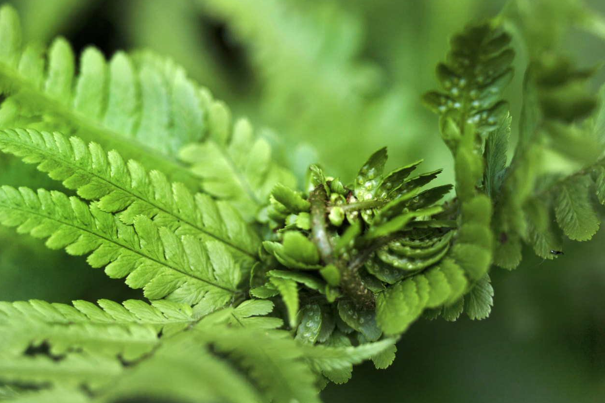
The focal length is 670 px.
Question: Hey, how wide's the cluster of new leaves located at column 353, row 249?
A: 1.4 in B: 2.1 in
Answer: A

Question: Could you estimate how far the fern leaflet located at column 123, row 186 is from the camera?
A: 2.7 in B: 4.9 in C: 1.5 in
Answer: B

